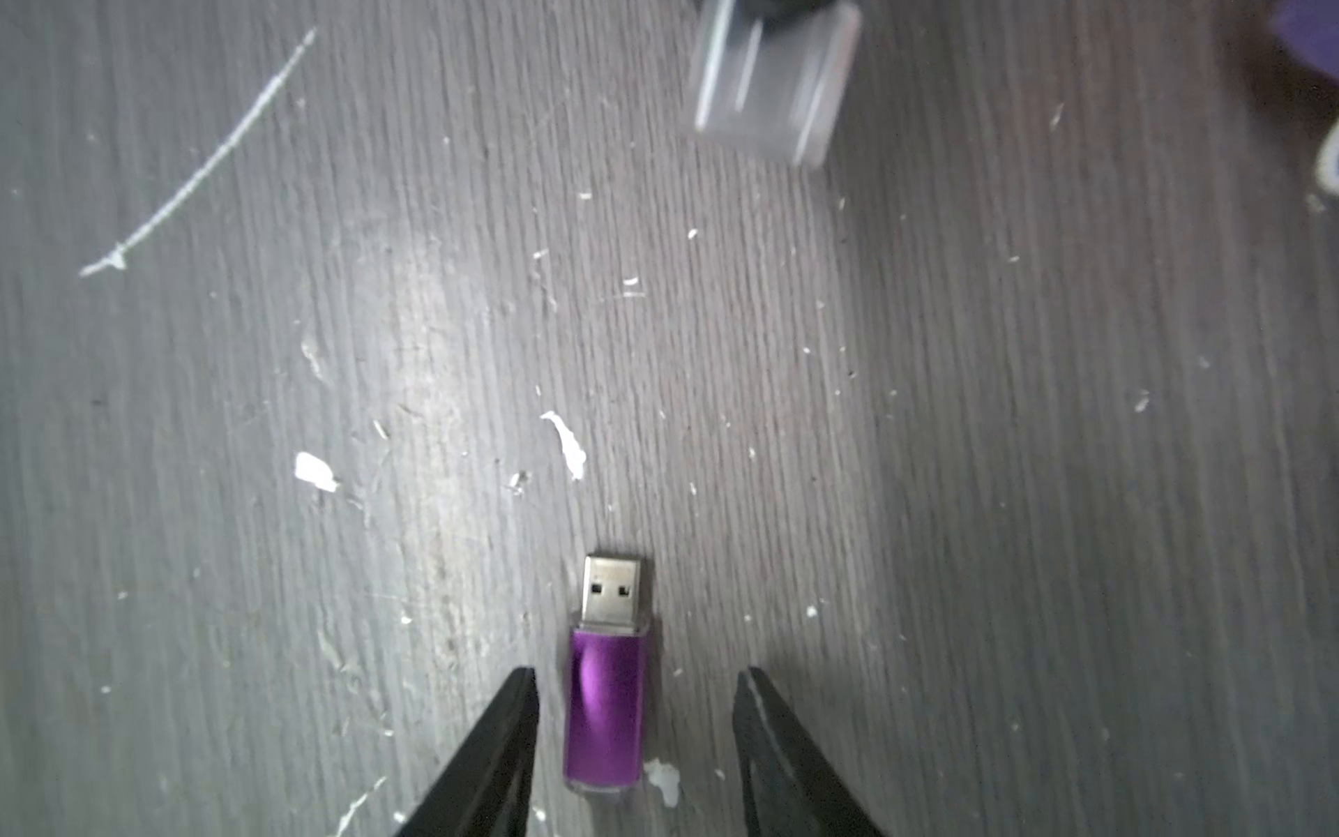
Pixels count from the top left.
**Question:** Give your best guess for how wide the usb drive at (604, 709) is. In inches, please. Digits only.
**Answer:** 0.7

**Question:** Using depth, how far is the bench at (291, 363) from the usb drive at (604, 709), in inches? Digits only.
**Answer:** 4.1

